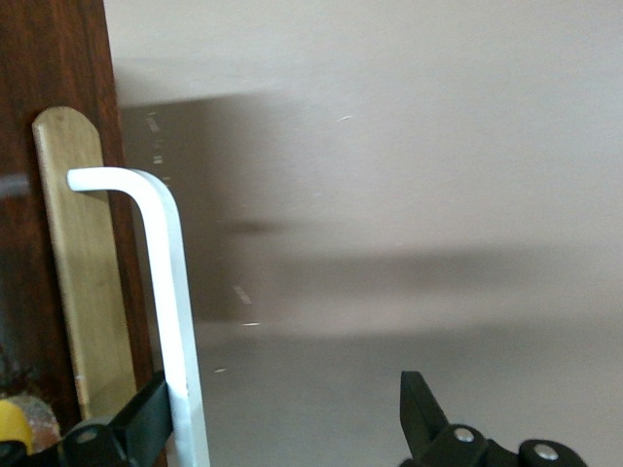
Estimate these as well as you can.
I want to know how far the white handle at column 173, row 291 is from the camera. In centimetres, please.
13.0 cm
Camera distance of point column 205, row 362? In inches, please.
11.7 in
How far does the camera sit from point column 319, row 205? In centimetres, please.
27.1 cm
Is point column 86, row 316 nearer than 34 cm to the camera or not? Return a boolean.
True
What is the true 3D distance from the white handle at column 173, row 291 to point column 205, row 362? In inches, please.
7.5 in
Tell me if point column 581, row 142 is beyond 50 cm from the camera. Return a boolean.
False
